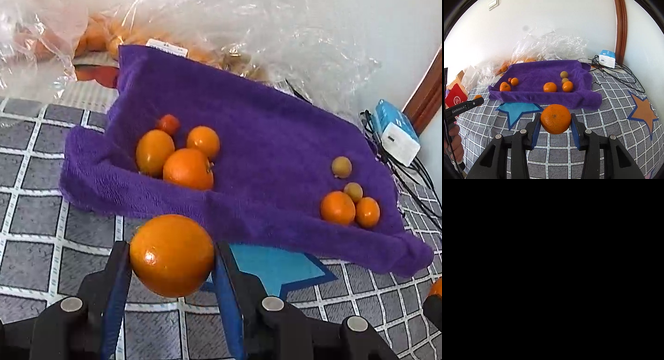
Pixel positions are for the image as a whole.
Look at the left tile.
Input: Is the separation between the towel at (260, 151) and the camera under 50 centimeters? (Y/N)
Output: Y
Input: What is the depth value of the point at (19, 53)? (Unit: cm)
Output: 23 centimeters
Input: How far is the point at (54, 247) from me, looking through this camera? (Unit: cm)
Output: 16 centimeters
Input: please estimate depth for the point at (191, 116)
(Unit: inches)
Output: 12 inches
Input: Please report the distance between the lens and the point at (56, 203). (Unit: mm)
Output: 180 millimeters
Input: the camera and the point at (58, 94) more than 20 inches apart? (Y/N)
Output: N
